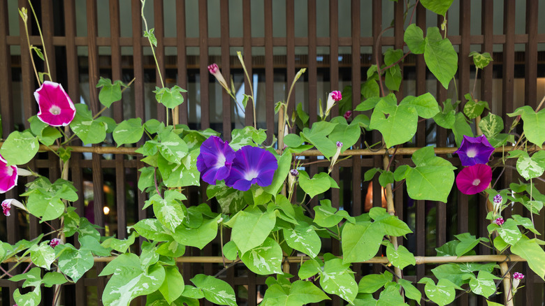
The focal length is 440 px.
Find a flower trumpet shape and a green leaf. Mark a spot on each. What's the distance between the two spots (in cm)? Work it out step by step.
Flower trumpet shape: at (251, 168), depth ≈ 72.6 cm
Green leaf: at (440, 56), depth ≈ 79.2 cm
Offset in the image plane ≈ 39.3 cm
Depth offset = 79.2 - 72.6 = 6.6 cm
Total distance = √(offset in the image plane² + depth offset²) = √(39.3² + 6.6²) = 39.9 cm
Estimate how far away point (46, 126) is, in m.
0.81
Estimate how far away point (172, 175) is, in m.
0.76
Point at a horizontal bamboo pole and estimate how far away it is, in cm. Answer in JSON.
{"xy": [375, 259], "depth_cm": 84.2}
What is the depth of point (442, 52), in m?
0.79
